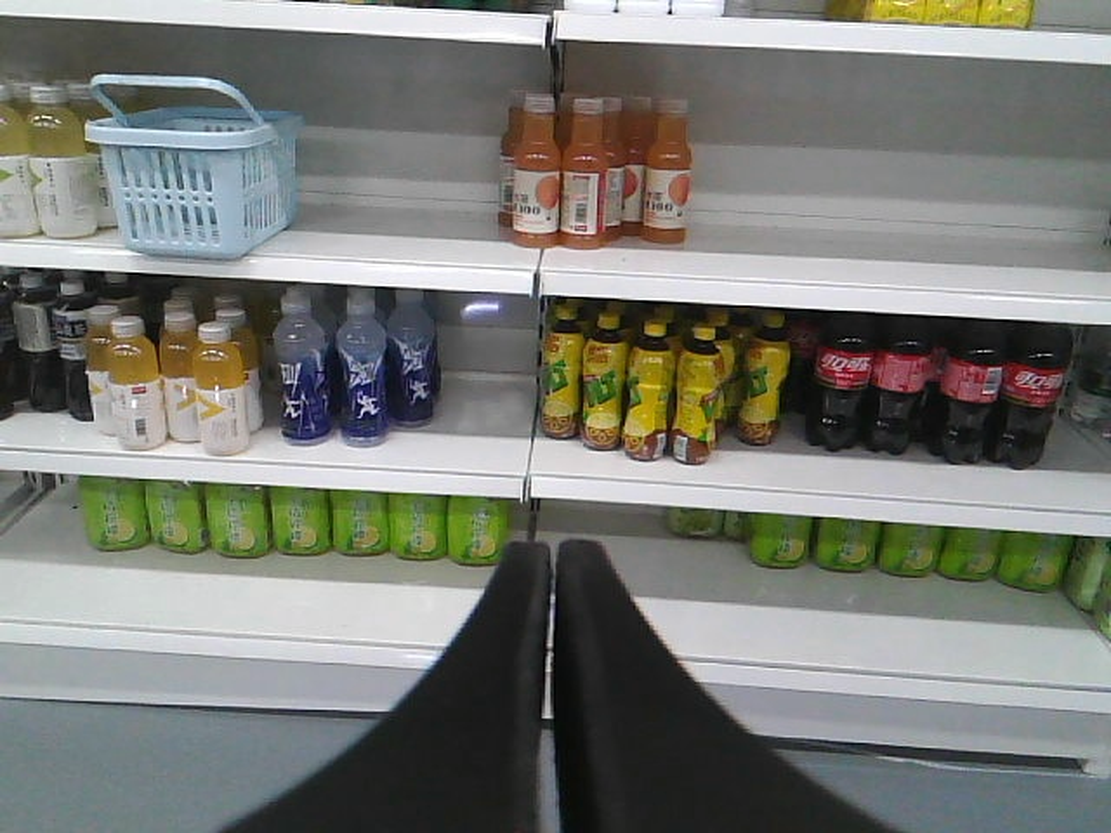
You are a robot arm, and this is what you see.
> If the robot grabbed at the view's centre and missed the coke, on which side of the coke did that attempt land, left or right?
Left
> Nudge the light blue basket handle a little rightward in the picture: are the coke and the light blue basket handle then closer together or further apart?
Closer together
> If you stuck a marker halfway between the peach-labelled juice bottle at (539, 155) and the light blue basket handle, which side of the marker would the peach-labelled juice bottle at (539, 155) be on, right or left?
Right
